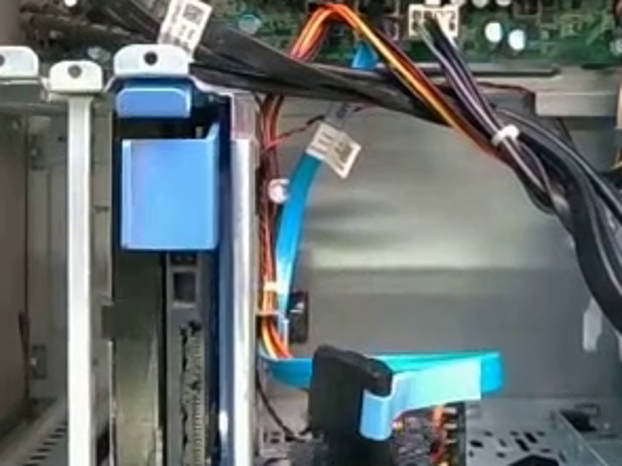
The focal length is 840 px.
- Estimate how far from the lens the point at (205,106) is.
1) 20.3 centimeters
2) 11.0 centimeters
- 1) 20.3 centimeters
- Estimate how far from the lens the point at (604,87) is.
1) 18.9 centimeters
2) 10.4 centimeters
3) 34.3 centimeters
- 3) 34.3 centimeters
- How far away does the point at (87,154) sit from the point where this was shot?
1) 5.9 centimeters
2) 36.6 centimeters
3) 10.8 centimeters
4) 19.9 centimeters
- 4) 19.9 centimeters
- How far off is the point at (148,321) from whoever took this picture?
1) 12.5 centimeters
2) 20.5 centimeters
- 2) 20.5 centimeters
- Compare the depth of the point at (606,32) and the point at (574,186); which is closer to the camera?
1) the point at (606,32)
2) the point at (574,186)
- 2) the point at (574,186)
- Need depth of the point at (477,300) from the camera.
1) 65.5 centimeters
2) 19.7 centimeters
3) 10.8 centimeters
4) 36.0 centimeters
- 4) 36.0 centimeters
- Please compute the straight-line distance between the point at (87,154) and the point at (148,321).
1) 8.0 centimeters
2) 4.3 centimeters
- 2) 4.3 centimeters
